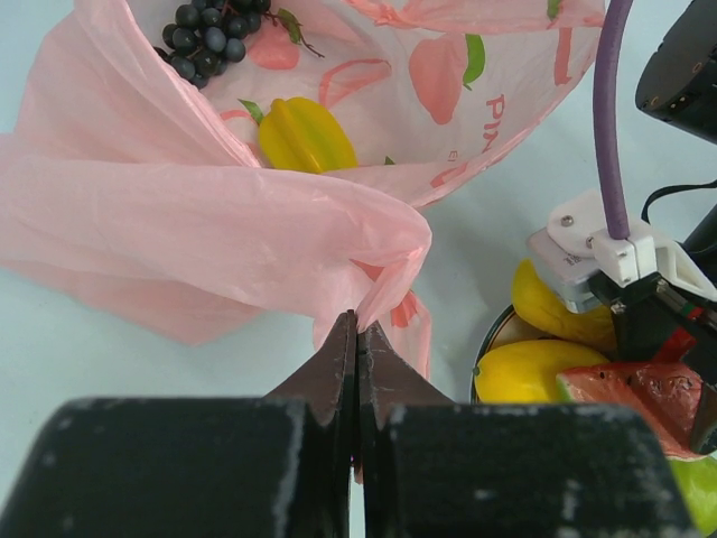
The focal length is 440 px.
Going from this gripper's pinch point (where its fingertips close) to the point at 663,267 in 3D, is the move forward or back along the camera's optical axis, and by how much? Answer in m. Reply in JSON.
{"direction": "forward", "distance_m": 0.053}

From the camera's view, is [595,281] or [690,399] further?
[690,399]

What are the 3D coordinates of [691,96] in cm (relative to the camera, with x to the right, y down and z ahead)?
(13.9, -7.1, 17.5)

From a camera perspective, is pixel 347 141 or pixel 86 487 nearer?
pixel 86 487

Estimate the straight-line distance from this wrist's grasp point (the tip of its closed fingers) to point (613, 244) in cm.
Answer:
12.3

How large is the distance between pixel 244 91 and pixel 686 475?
426 mm

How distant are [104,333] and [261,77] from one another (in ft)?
0.77

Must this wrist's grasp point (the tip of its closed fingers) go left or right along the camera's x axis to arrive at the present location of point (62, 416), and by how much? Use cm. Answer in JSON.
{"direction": "left", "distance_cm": 2.1}

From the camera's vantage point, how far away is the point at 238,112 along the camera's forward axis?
1.152 ft

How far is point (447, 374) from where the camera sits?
13.11 inches

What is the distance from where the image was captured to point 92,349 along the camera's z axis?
298 mm

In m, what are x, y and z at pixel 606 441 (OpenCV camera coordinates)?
(0.018, 0.013, 0.031)

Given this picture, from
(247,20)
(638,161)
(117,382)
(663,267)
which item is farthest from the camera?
(638,161)

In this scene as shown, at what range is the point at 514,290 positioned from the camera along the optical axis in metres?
0.32

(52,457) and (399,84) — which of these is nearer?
(52,457)

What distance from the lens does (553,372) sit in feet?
0.95

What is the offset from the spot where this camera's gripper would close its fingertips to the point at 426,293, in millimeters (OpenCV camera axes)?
(57, 2, 195)

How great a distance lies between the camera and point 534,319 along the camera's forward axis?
12.12 inches

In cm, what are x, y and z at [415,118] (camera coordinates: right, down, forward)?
(4.9, -12.8, 36.7)

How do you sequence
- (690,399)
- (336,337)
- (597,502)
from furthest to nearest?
(690,399) → (336,337) → (597,502)

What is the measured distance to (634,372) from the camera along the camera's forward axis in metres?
0.26

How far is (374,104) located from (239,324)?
21.6 centimetres

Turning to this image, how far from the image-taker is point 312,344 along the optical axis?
321mm

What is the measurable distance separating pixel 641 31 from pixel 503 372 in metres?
0.40

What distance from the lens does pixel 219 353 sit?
310 mm

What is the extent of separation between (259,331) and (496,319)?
0.592 feet

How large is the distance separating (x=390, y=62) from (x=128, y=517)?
15.89 inches
